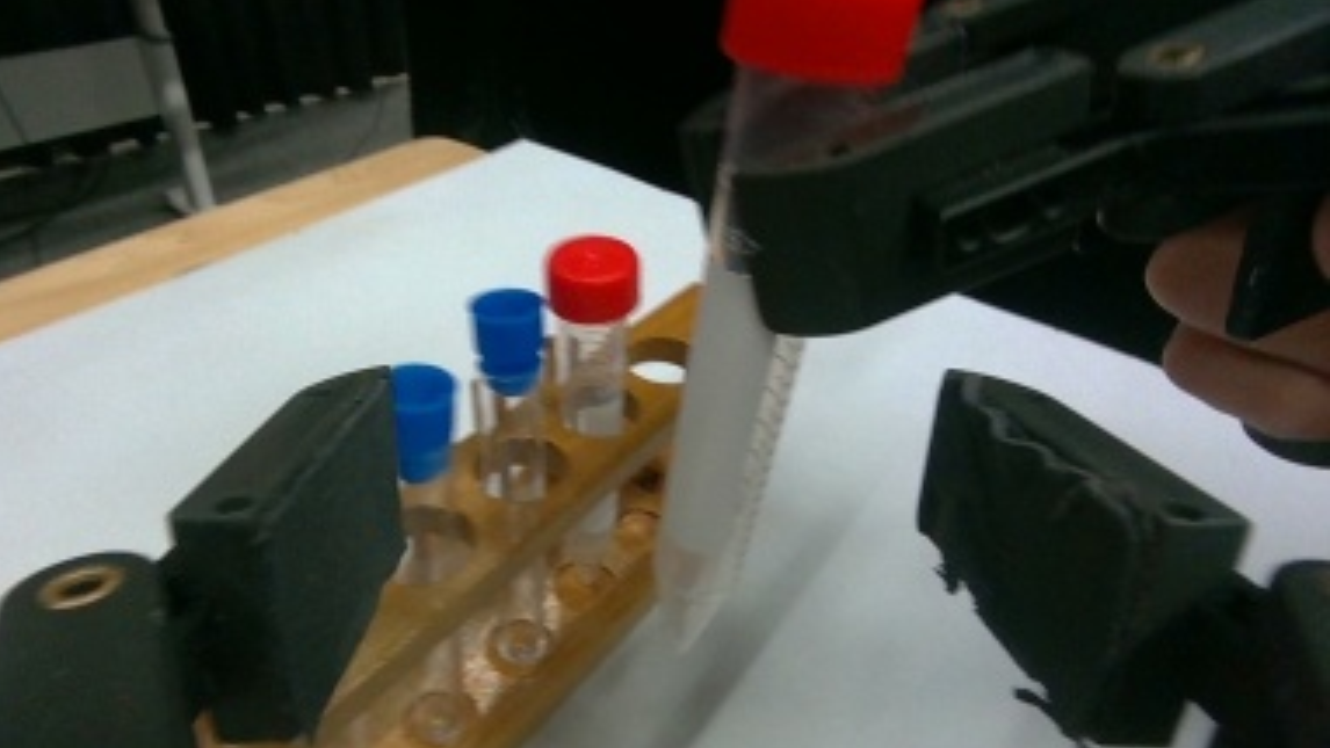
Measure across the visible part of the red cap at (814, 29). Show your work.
Physical size: about 2.1 cm
Opposite edges: (722, 29), (910, 29)
Size in the image = 910 - 722 = 188 px
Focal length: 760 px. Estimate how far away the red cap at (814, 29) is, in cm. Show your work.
Depth = focal length * physical size / size in the image = 760 * 2.1 / 188 = 8.5 cm
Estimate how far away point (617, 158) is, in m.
1.268
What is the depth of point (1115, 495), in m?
0.069
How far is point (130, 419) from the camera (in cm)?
30.8
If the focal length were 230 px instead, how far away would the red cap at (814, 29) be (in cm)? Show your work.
Depth = focal length * physical size / size in the image = 230 * 2.1 / 188 = 2.6 cm
